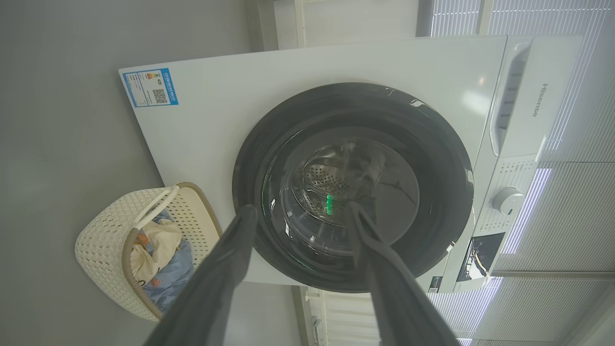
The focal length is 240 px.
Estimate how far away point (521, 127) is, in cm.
41.2
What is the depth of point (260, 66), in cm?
41.2
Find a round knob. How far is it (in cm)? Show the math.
Location: (508, 201)
Edges: (501, 212), (516, 188)
Span in the image = √((516 - 501)² + (212 - 188)²) = 28 px
Physical span ≈ 5.5 cm
Depth = focal length · physical span / span in the image = 240 · 5.5 / 28 = 47.1 cm
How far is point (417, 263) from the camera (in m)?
0.53
